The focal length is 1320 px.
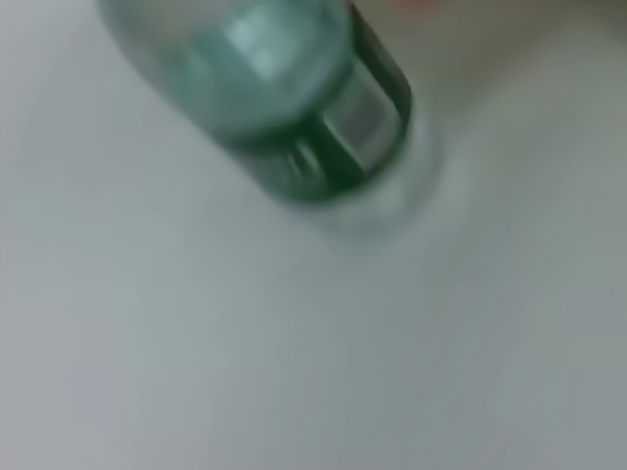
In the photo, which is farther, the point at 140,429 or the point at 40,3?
the point at 40,3

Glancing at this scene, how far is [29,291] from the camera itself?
19.27 inches

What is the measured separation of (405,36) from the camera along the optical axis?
1.537ft

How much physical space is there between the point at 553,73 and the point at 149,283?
0.16 metres

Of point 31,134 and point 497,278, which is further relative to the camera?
point 31,134

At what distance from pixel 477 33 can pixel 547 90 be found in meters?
0.04

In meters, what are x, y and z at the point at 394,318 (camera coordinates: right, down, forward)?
(0.026, 0.027, 0.423)

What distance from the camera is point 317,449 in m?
0.41

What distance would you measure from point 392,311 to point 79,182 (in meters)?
0.14

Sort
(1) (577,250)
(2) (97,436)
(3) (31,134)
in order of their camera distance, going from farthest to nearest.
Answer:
(3) (31,134) → (2) (97,436) → (1) (577,250)

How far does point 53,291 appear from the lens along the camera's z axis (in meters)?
0.48

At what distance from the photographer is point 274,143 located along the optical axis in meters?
0.38

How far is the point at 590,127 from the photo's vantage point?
1.384 ft

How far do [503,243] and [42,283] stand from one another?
0.17 meters

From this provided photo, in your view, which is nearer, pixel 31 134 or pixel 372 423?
pixel 372 423

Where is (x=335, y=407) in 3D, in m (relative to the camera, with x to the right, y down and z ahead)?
(0.007, 0.054, 0.418)

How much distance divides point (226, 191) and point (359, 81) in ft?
0.34

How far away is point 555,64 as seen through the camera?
43.7 centimetres

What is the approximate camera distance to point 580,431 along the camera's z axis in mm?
382

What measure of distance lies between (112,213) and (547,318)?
6.78 inches

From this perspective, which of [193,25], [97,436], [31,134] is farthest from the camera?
[31,134]

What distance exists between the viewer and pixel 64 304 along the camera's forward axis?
1.575 feet

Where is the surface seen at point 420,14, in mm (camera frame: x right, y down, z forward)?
(38, -79, 470)
